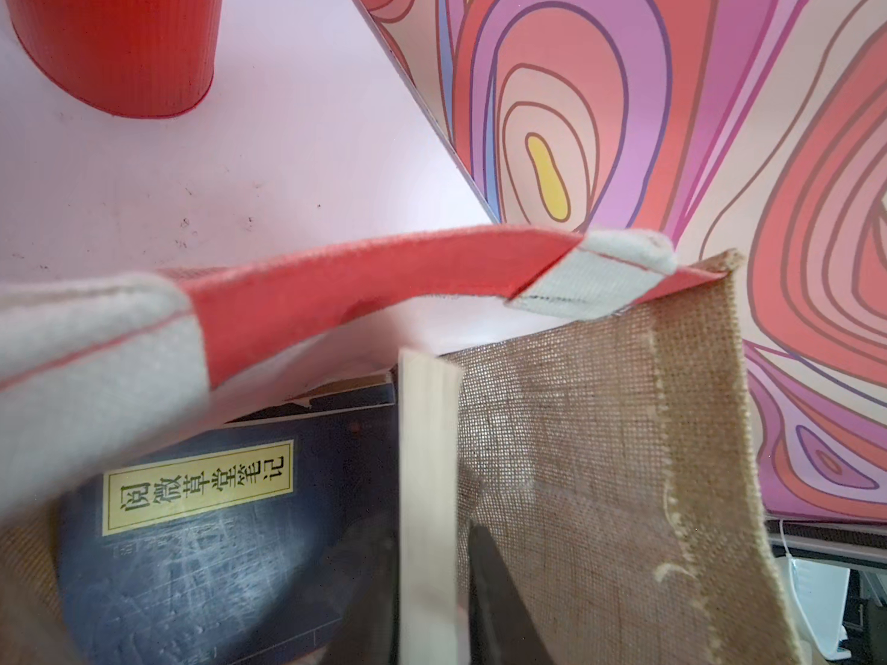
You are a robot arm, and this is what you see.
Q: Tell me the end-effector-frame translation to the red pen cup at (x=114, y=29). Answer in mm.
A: 167 mm to the left, 121 mm up and 192 mm forward.
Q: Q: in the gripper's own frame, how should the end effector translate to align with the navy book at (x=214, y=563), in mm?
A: 126 mm to the left and 135 mm down.
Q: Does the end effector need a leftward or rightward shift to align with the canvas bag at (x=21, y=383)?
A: Left.
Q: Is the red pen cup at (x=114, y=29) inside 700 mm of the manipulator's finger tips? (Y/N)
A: Y.
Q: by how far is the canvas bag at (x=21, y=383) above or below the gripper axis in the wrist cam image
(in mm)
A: 55 mm up.
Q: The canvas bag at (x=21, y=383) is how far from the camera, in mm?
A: 57 mm.
